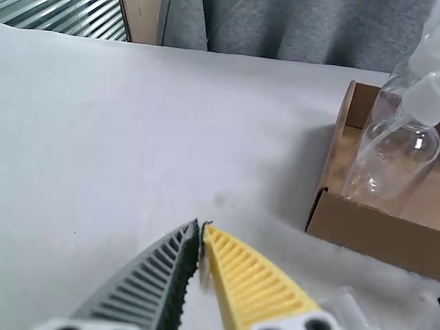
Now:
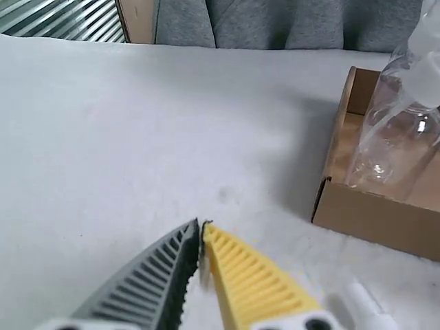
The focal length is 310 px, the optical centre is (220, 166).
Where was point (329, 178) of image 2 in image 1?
[326, 188]
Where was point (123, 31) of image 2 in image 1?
[125, 30]
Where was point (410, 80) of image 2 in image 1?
[410, 97]
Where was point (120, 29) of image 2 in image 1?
[123, 27]
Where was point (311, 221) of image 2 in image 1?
[305, 230]
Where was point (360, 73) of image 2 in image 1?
[360, 87]
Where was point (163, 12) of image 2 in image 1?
[168, 14]
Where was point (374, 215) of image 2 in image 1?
[367, 228]
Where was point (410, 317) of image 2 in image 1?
out of view
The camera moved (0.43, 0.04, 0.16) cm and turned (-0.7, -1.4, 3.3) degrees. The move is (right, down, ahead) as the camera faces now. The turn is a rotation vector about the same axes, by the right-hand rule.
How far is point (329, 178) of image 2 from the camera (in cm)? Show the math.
In image 1: (326, 188)
Lens distortion: small
Corrected for the turn = (326, 188) rotated by (0.7, 1.4, -3.3) degrees = (335, 178)
Shift in x = 335 - 329 = 6 px, too small to triangulate
Estimated depth ≈ 19.7 cm
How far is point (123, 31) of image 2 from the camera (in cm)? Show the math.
In image 1: (125, 30)
Lens distortion: small
Corrected for the turn = (125, 30) rotated by (0.7, 1.4, -3.3) degrees = (125, 32)
Shift in x = 125 - 123 = 2 px, too small to triangulate
Estimated depth ≈ 100.9 cm
